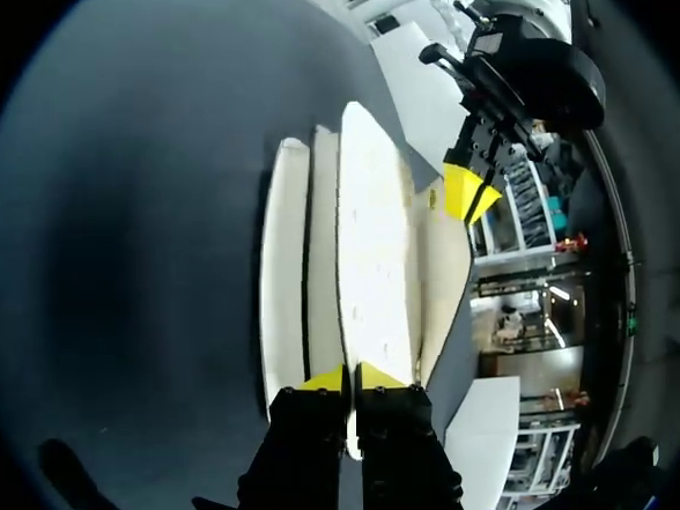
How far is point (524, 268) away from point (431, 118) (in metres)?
2.575

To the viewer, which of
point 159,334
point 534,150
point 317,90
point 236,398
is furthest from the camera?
point 317,90

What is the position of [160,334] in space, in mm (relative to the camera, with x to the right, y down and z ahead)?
(-87, 36, 90)

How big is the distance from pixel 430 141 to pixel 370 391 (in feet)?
1.559

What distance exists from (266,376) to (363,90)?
40.5cm

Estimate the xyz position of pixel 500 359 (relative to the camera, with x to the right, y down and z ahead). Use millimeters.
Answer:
(2500, 1592, 2971)

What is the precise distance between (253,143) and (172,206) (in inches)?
3.08

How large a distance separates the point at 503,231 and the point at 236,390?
2.712 meters

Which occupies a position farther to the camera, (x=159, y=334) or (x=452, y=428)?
(x=452, y=428)

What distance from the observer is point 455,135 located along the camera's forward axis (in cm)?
40.2

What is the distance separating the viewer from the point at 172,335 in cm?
9.5

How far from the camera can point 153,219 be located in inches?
3.84

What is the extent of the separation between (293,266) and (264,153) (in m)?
0.087

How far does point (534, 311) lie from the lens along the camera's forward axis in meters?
2.738

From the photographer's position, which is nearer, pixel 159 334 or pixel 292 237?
pixel 159 334

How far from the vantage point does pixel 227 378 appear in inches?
4.36

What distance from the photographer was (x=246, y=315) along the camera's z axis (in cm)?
13.1

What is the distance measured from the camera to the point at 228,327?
0.395 feet

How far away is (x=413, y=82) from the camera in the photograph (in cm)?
39.9

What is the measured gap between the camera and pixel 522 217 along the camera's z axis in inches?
76.57

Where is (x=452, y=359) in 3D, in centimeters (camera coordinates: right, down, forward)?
(22.5, 20.6, 42.0)

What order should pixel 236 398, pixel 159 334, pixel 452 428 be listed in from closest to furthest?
pixel 159 334 → pixel 236 398 → pixel 452 428

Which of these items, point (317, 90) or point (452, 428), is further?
point (452, 428)
